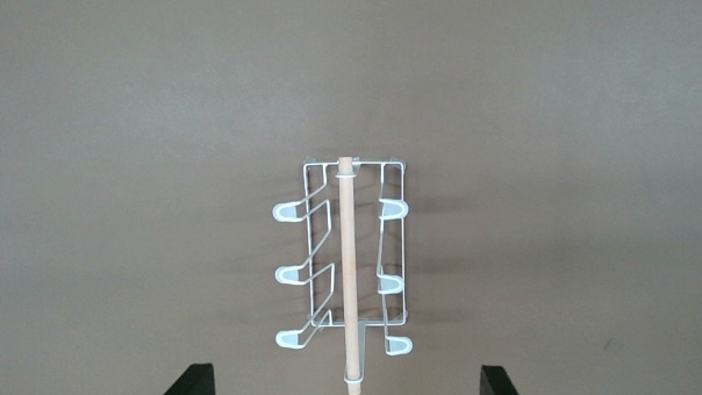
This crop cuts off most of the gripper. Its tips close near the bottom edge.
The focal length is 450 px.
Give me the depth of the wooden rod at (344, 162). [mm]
427 millimetres
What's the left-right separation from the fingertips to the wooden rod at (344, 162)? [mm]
left: 19 millimetres
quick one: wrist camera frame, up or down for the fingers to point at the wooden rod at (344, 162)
up
